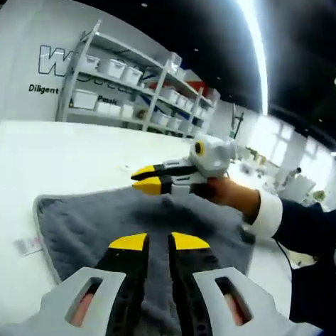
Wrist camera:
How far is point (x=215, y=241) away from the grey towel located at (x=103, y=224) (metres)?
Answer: 0.217 m
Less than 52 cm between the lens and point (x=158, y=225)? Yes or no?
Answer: yes
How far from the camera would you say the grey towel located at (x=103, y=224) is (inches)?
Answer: 8.6 in
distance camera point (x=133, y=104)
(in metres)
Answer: 2.650 m
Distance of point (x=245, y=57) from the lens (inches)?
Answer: 92.6 in
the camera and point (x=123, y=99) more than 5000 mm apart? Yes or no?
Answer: no
